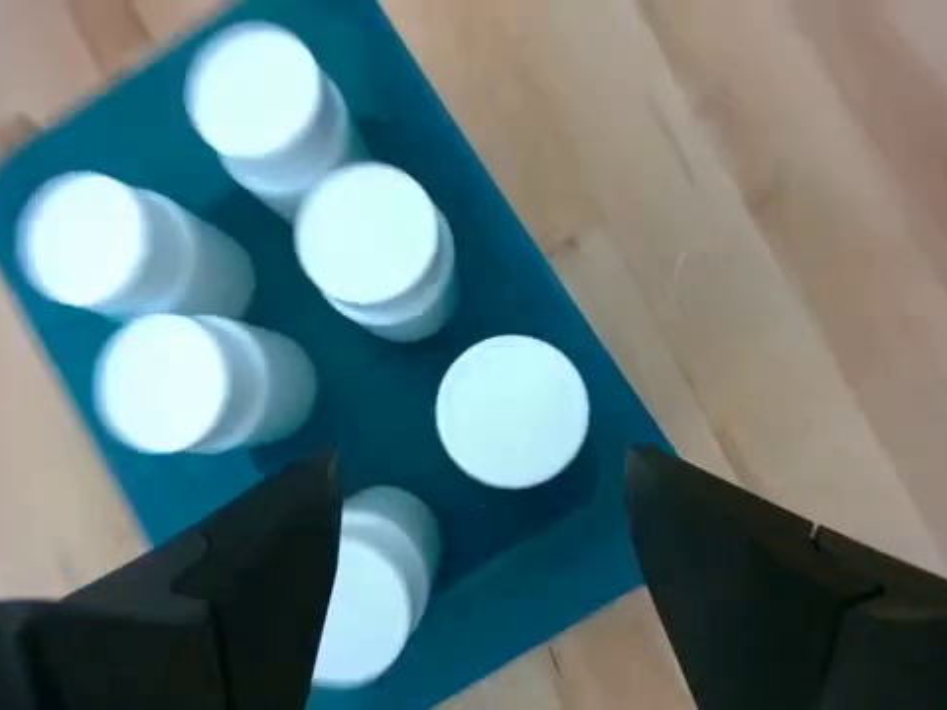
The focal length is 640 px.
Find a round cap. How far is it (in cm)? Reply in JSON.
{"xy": [511, 403], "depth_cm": 14.4}
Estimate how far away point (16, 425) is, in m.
0.23
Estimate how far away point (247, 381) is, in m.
0.17
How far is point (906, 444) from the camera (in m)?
0.20
